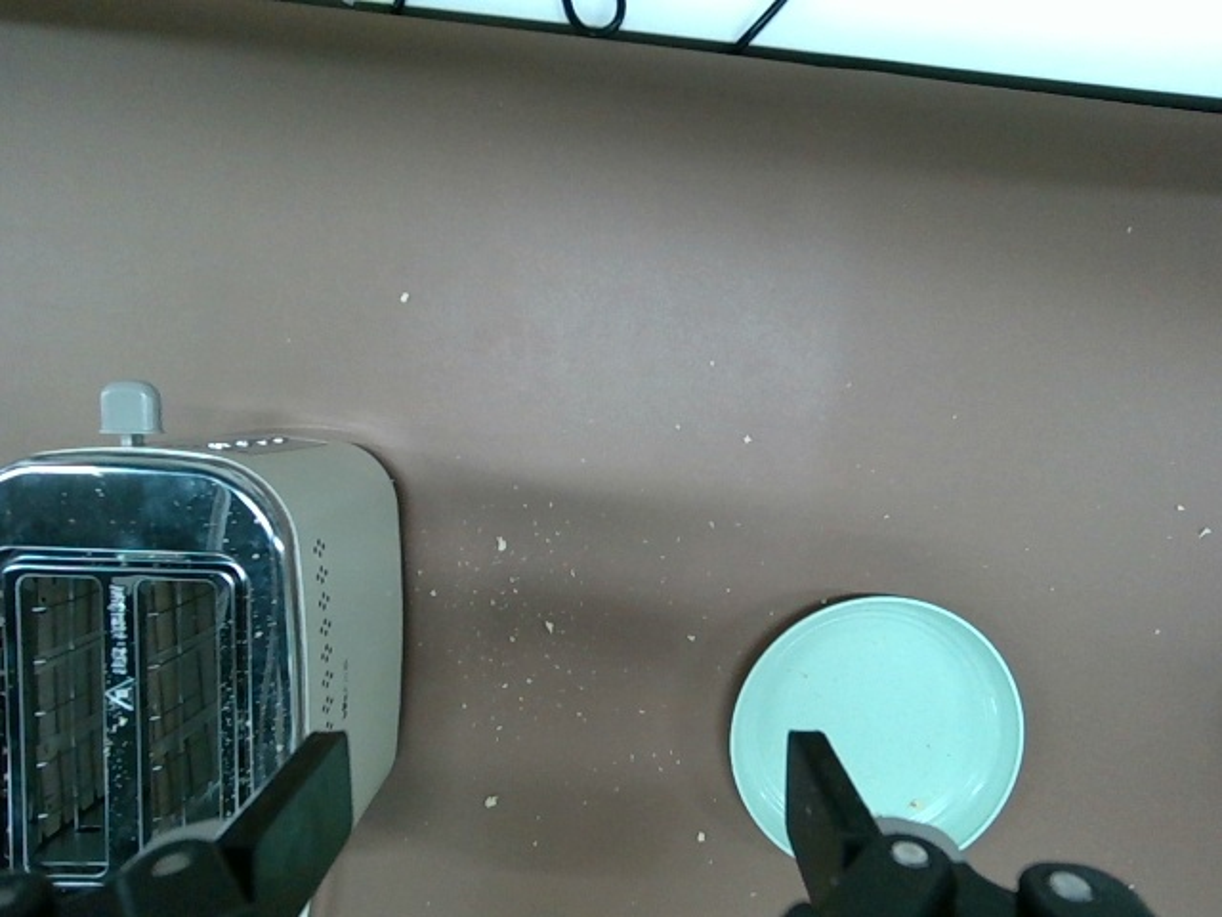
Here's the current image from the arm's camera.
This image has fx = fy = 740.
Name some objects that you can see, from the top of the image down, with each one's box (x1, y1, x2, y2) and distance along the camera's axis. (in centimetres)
silver toaster: [0, 382, 403, 888], 35.5 cm
mint green plate: [729, 596, 1023, 854], 51.3 cm

